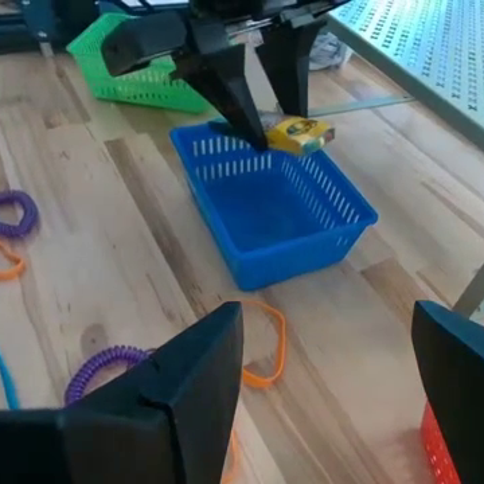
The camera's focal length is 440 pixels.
To center the box at (300, 132) on the gripper's axis, what sideways and vertical motion is required?
[a] 0.3 inches left, 0.8 inches down [b] 0.3 inches left, 0.8 inches up
b
How far from the camera would you say the box at (300, 132) is?
[a] 11.6 inches [b] 22.6 inches
a
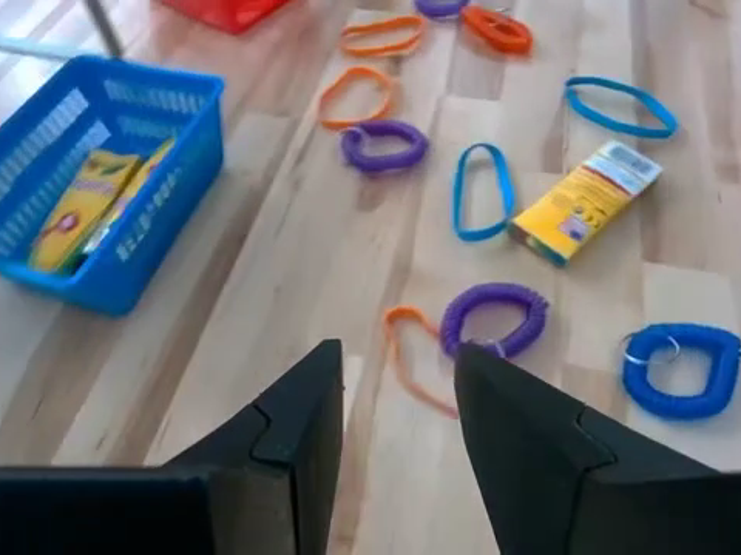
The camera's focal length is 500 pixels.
To center the yellow box at (587, 196) on the gripper's axis, what sideways and vertical motion is required?
[a] 4.8 inches left, 0.2 inches up [b] 4.8 inches right, 0.2 inches up
b
How far from the camera would you say the yellow box at (587, 196) is?
[a] 3.4 inches [b] 11.0 inches [c] 6.1 inches
b
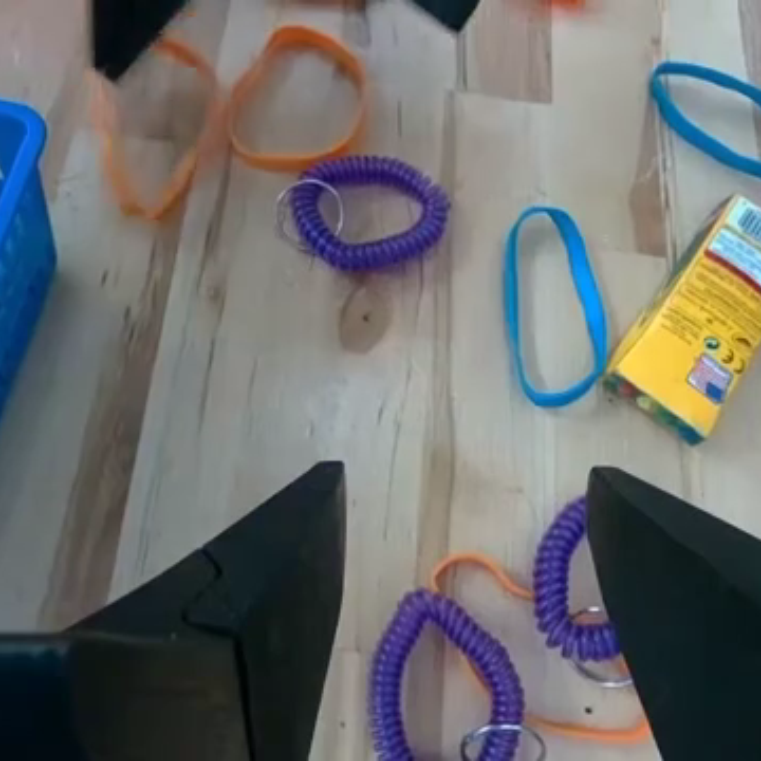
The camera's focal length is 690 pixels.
How far from the camera would you say the yellow crayon box at (713, 318) is?
[a] 9.2 inches [b] 16.0 inches
a
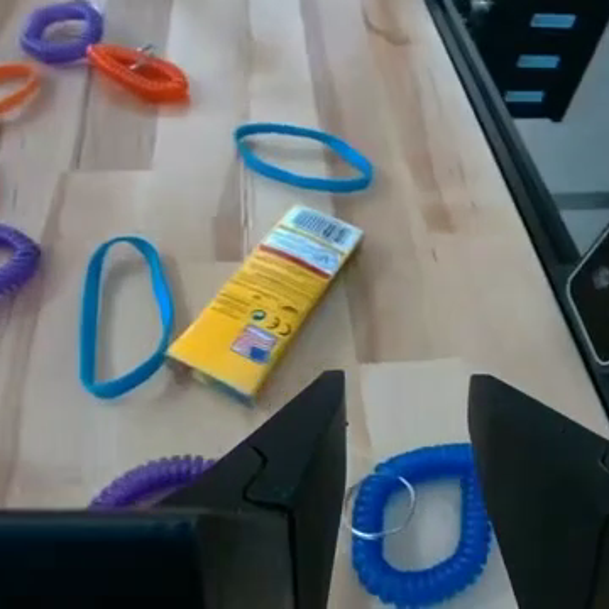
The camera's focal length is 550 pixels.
How far from the camera would you say the blue coil at (423, 518) is?
[a] 10.8 inches [b] 24.4 inches [c] 16.2 inches [d] 7.2 inches
d
